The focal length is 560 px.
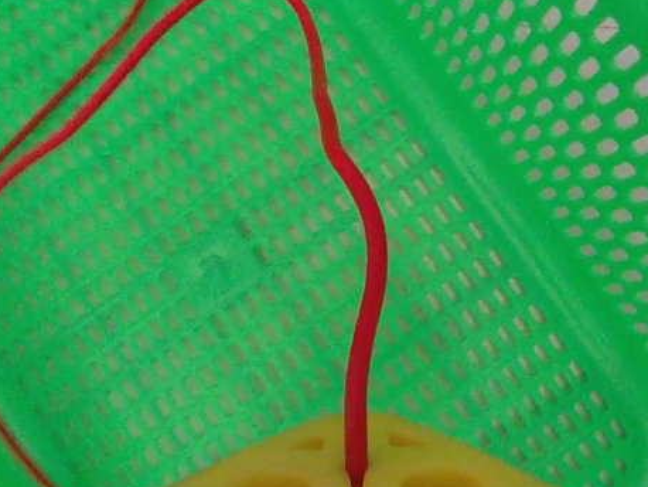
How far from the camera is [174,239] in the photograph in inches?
7.90

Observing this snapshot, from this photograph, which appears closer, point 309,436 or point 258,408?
point 309,436

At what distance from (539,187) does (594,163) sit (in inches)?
1.02

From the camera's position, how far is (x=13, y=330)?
0.205m

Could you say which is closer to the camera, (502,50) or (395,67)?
(502,50)

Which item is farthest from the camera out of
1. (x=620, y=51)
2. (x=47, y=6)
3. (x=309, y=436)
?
(x=47, y=6)

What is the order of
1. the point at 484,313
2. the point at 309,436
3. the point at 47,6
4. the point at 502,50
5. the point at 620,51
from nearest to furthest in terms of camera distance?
the point at 309,436, the point at 620,51, the point at 502,50, the point at 484,313, the point at 47,6

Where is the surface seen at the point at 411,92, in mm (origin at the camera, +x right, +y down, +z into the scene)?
(30, -52, 191)

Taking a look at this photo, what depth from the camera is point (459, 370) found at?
0.188 meters

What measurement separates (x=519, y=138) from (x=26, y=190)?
0.571 feet

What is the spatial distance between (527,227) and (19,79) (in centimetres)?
19.1

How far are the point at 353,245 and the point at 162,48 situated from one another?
10.0cm

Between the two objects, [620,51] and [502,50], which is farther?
[502,50]

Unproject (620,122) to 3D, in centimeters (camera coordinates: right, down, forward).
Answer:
(7.2, -2.9, 13.1)

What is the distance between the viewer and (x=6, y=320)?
205 mm

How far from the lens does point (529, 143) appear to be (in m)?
0.166

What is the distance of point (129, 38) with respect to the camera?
0.204 meters

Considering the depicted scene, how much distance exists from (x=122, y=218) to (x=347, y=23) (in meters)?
0.106

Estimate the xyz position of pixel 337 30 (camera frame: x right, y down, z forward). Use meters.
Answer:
(0.005, -0.075, 0.195)

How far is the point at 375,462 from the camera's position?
0.242 ft

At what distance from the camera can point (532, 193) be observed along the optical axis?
175 millimetres

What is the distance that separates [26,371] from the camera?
204mm

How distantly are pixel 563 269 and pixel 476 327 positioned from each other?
35 mm
